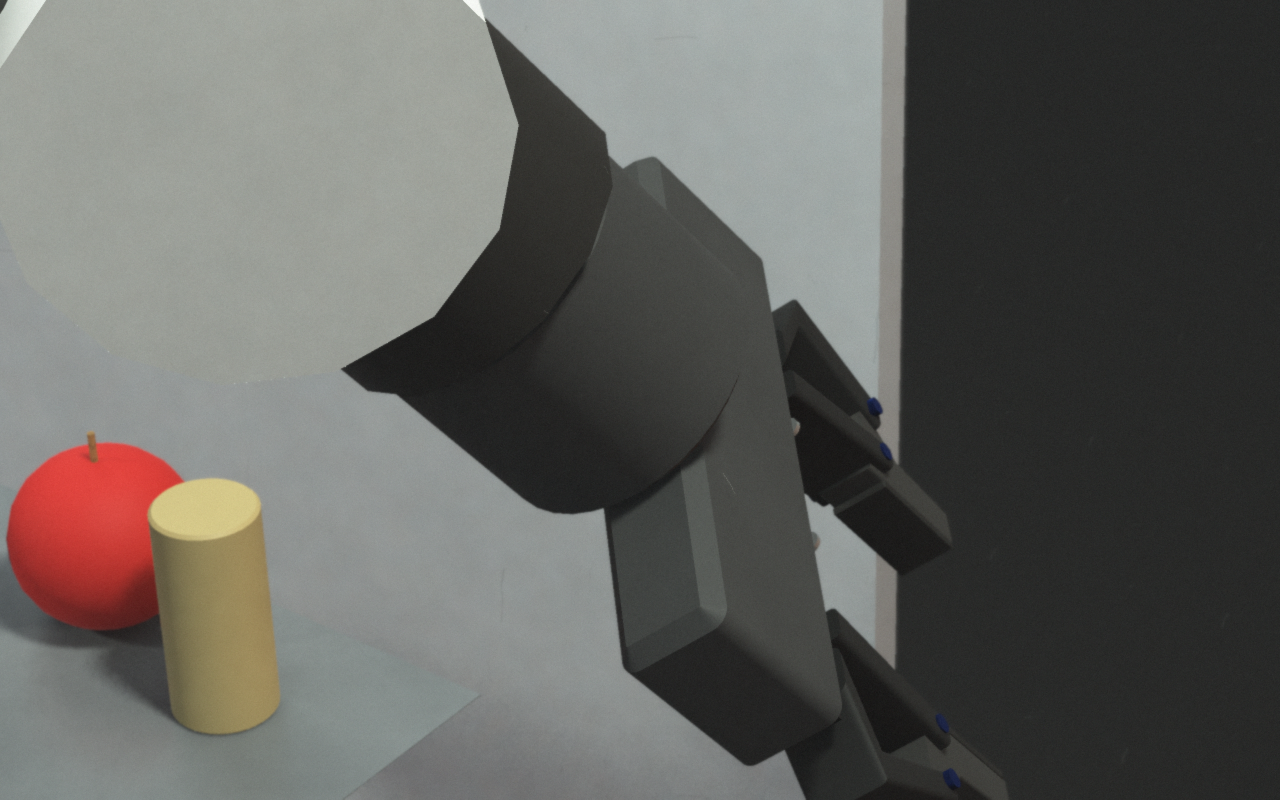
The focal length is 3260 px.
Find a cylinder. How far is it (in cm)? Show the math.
Position in the image: (214, 605)
Edge pixels: (201, 479), (227, 733)
Size in the image = sqrt((227 - 201)^2 + (733 - 479)^2) = 255 px
Physical size ≈ 7.9 cm
Depth = focal length * physical size / size in the image = 3260 * 7.9 / 255 = 101.0 cm
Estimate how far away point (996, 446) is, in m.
2.754
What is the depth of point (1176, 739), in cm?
239.7
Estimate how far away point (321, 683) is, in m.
1.016
